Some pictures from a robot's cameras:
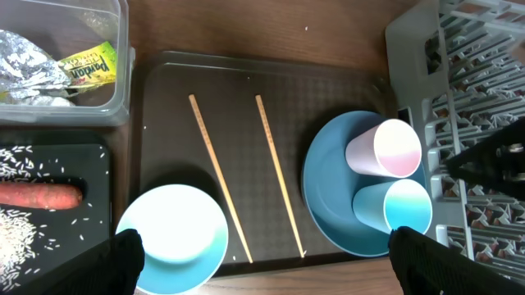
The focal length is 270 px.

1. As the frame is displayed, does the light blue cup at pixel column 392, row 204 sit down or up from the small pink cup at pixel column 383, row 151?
down
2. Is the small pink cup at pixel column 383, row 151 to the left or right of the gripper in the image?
right
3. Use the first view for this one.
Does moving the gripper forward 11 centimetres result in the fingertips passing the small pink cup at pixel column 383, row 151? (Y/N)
N
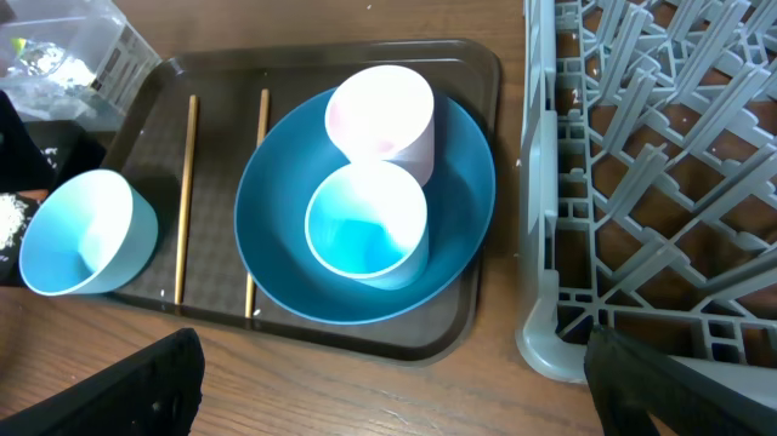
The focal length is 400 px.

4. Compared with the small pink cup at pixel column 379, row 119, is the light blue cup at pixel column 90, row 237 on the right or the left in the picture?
left
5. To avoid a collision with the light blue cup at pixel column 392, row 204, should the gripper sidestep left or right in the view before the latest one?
left
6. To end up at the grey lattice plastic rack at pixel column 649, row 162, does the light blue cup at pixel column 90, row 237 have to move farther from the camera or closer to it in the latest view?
closer
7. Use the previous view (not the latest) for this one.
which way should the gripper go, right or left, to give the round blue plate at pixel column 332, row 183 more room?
left
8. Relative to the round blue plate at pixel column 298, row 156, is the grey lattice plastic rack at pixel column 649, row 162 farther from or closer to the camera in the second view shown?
closer
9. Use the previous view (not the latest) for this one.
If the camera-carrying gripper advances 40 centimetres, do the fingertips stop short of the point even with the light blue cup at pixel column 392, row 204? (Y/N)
N
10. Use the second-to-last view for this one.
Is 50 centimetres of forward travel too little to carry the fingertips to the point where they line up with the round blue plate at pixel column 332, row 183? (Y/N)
N
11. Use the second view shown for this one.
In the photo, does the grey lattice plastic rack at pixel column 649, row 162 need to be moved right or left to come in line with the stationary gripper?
left
